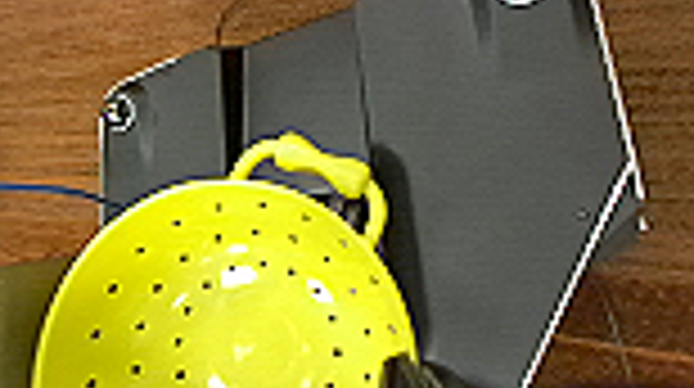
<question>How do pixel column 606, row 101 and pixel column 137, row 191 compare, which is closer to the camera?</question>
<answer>Pixel column 606, row 101</answer>
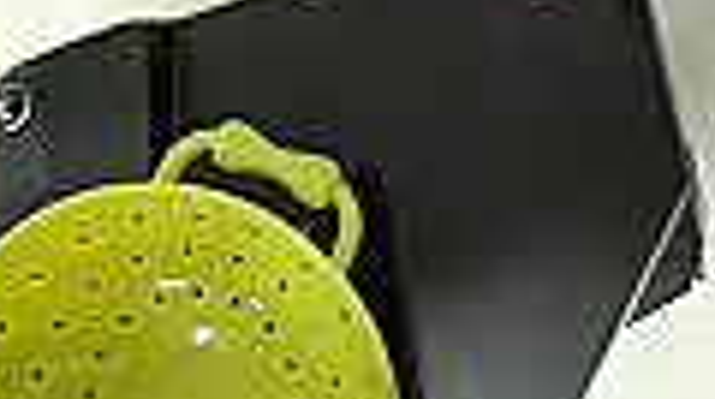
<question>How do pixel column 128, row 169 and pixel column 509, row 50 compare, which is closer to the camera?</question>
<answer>Pixel column 509, row 50</answer>
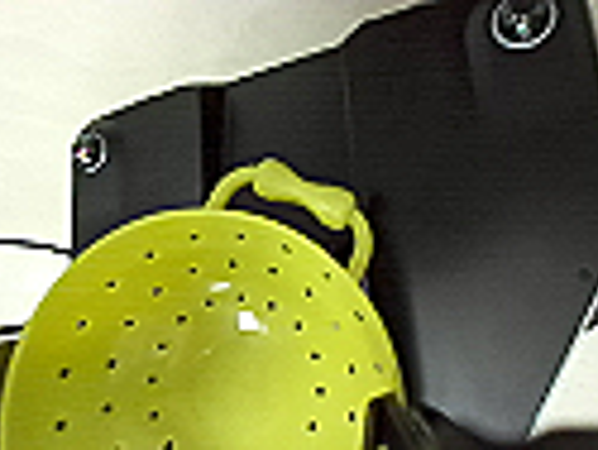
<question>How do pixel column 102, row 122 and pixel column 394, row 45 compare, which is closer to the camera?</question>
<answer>Pixel column 394, row 45</answer>
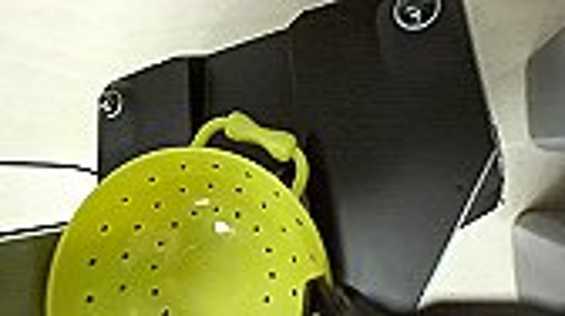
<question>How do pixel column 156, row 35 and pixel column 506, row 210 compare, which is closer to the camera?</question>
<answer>Pixel column 506, row 210</answer>
